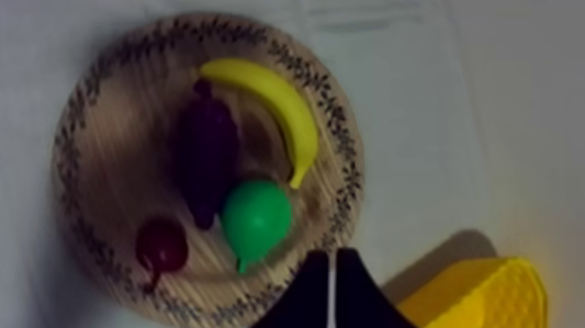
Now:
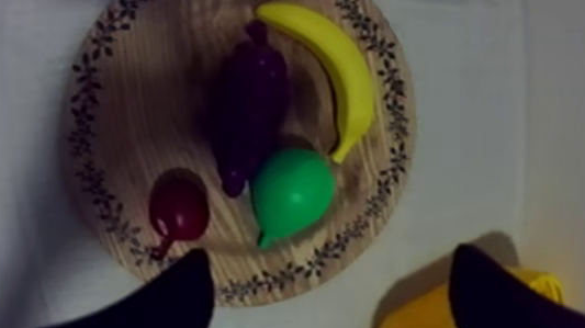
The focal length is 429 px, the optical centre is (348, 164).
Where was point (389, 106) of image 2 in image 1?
[333, 132]
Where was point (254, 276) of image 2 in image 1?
[238, 300]
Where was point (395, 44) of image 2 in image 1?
[328, 76]
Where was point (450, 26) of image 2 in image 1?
[380, 49]
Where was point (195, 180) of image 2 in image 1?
[173, 221]
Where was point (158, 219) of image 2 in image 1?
[144, 258]
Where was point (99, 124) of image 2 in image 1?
[85, 186]
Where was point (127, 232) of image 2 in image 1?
[121, 272]
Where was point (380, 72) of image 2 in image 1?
[319, 104]
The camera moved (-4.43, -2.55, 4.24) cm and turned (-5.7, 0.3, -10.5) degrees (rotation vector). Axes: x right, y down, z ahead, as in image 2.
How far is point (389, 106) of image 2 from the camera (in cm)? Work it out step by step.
Same point in image 1: (333, 132)
Lens distortion: small
Corrected for the turn = (333, 132) rotated by (5.7, -0.3, 10.5) degrees = (341, 86)
Shift in x = 341 - 389 = -48 px
Pixels from centre = 341 - 348 = -7 px
Depth = (focal length * move right - pixels from centre * move ahead) / shift = (429 * (-4.43) - (-7) * 4.24) / (-48) = (-1900.47 - (-29.68)) / (-48) = -1870.79 / (-48) = 39.0 cm
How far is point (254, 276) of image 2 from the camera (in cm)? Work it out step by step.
Same point in image 1: (238, 300)
Lens distortion: too large to triangulate
Estimated depth ≈ 34.7 cm
